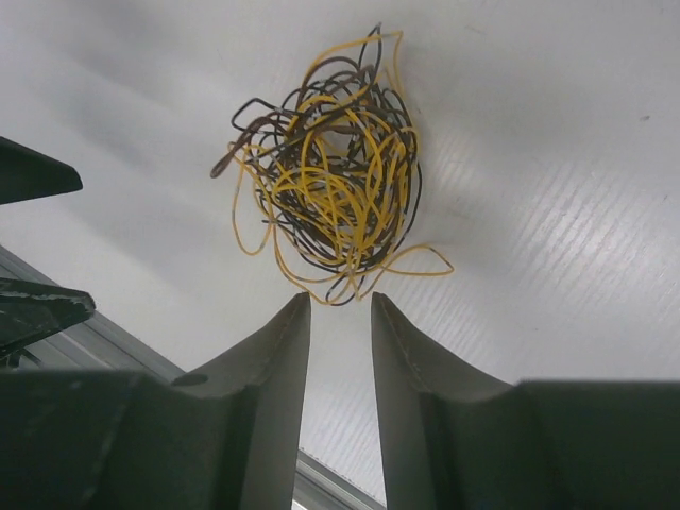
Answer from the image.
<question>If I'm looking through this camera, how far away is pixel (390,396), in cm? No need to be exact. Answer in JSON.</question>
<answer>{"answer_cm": 9}</answer>
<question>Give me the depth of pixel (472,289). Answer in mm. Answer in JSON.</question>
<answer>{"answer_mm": 218}</answer>
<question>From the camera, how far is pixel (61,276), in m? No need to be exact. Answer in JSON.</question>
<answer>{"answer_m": 0.33}</answer>
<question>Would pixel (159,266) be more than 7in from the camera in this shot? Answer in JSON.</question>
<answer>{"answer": true}</answer>
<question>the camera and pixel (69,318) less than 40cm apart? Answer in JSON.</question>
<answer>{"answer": true}</answer>
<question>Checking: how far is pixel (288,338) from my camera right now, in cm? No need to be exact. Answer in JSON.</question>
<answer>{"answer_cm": 10}</answer>
